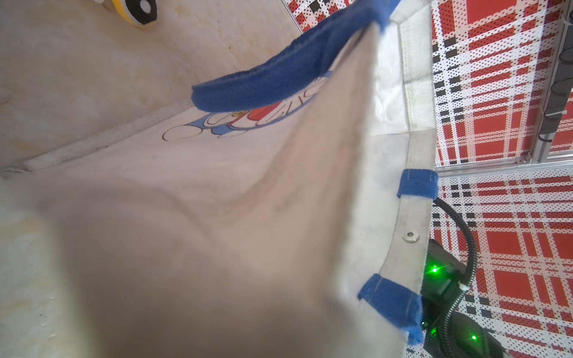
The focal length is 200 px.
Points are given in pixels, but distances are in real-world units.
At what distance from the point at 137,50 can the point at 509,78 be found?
2.579ft

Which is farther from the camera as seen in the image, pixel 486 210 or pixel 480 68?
pixel 486 210

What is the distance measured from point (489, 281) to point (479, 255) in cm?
7.3

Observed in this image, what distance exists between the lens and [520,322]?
1.810 ft

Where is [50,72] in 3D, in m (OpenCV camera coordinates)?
(-0.204, -0.083, 0.171)

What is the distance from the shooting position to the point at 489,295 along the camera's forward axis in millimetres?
613

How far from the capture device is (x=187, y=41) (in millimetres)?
269

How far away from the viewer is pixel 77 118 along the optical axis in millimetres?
181

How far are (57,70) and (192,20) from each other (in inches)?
6.77

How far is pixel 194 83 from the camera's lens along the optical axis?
270 mm

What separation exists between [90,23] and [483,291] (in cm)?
103.0

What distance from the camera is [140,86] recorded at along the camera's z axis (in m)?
0.221

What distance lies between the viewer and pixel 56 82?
6.82 inches

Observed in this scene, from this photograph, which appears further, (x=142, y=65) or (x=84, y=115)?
(x=142, y=65)

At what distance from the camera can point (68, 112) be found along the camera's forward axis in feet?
0.581

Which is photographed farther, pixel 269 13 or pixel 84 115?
pixel 269 13

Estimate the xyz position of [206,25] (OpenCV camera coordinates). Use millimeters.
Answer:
(-120, -208, 296)
